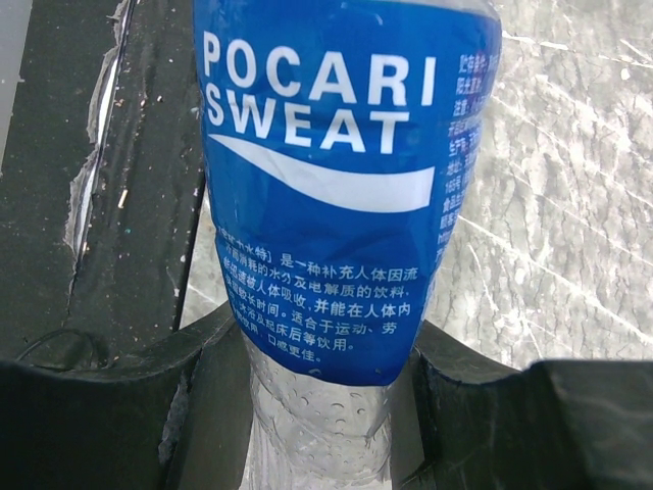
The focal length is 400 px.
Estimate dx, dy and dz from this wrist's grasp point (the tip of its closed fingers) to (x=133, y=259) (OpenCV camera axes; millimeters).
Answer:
(-116, -8, 91)

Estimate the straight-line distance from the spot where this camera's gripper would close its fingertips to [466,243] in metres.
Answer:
0.139

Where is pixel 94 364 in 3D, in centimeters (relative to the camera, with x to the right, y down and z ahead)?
(-14.3, 7.3, 23.7)

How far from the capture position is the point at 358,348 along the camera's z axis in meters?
0.071

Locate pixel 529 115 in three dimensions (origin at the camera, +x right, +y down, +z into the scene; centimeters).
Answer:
(12.7, -8.2, 25.8)

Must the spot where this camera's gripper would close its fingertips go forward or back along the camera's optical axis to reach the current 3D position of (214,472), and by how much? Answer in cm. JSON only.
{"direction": "back", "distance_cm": 6.1}

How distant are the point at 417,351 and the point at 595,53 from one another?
27.9cm

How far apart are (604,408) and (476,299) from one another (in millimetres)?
234

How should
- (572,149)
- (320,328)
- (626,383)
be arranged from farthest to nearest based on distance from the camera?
(572,149) > (320,328) > (626,383)

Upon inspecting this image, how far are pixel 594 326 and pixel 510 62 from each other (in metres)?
0.180

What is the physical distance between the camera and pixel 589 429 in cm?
3.1

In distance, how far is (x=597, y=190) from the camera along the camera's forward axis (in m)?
0.260

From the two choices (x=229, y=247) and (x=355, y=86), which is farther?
(x=229, y=247)

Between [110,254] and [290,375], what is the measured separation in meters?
0.204

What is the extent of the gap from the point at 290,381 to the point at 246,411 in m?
0.046

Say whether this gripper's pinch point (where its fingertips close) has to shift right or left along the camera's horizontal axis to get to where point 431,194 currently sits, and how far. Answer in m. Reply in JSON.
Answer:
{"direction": "right", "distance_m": 0.020}

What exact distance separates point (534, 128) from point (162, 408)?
0.270 meters

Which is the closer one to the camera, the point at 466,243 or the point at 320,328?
the point at 320,328

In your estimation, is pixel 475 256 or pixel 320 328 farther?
pixel 475 256

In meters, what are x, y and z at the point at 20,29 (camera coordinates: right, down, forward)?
(-0.187, -0.128, 0.238)

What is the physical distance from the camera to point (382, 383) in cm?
7.8

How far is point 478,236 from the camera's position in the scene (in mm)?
255

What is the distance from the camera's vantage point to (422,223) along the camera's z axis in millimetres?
61

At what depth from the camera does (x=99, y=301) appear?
9.37 inches

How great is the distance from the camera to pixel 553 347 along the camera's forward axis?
0.256m

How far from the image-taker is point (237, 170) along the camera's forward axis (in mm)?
63

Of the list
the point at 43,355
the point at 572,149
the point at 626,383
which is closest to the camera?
the point at 626,383
